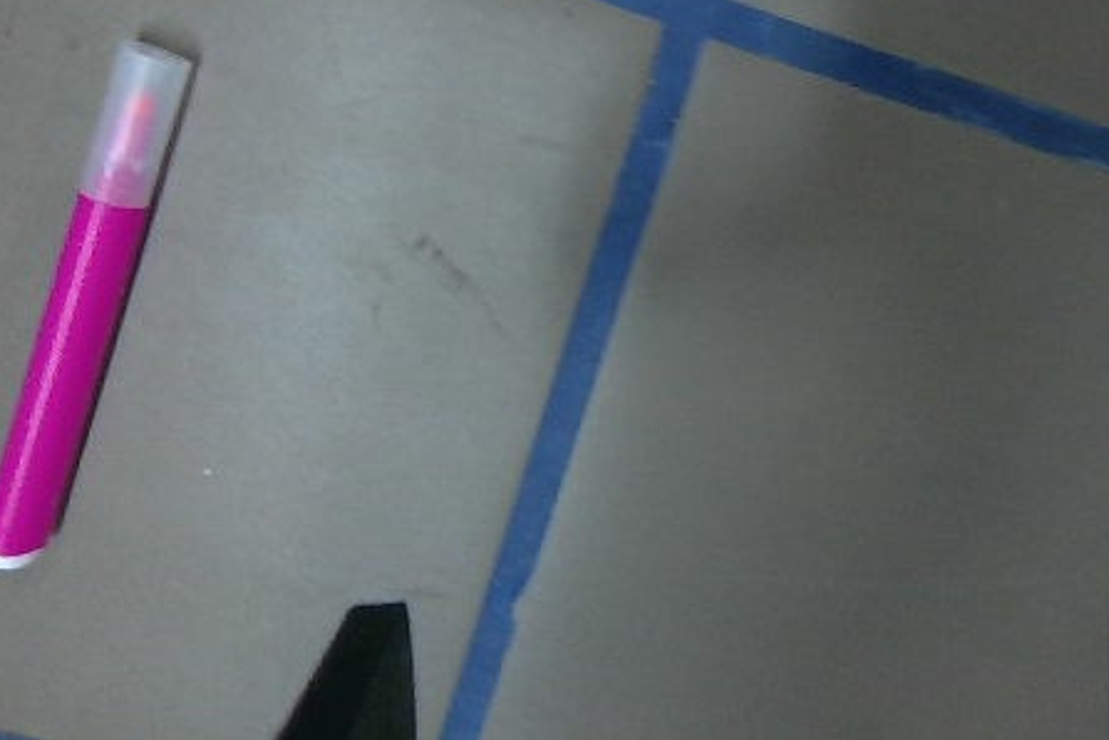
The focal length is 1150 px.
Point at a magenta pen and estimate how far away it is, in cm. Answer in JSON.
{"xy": [132, 132], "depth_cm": 27.8}
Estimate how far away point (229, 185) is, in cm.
28.5
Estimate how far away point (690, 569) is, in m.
0.307
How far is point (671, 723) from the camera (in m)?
0.317
